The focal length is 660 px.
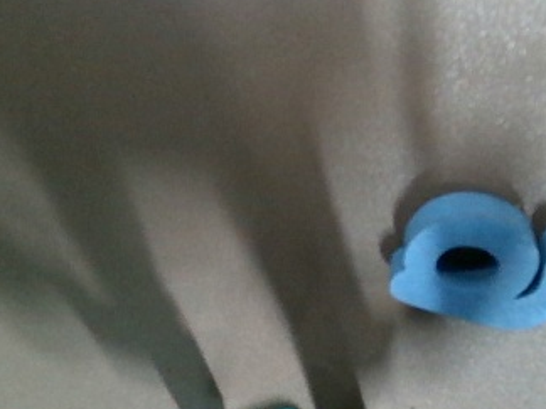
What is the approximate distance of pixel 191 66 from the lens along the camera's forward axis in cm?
10.9

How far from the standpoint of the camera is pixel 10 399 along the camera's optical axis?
0.165m

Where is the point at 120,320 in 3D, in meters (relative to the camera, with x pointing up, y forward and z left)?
(-0.025, 0.145, 0.033)

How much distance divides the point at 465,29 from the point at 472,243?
0.118ft

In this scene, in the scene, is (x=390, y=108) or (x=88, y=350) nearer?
(x=390, y=108)

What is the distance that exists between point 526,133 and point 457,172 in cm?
1.3

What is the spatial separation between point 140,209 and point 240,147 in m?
0.025

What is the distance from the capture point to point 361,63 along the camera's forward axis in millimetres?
104

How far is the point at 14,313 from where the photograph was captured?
0.148m

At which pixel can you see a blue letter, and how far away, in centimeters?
(486,263), 11.8 centimeters

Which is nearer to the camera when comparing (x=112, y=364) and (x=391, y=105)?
(x=391, y=105)

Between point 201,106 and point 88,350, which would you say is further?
point 88,350

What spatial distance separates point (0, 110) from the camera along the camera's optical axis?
0.119 metres

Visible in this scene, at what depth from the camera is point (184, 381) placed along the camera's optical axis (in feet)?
0.503

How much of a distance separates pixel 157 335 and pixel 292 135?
0.060m

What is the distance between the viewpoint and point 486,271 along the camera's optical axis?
0.385 ft

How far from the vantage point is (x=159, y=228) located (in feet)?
0.422

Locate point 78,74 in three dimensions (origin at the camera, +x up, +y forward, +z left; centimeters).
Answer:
(2.2, 11.2, 3.2)
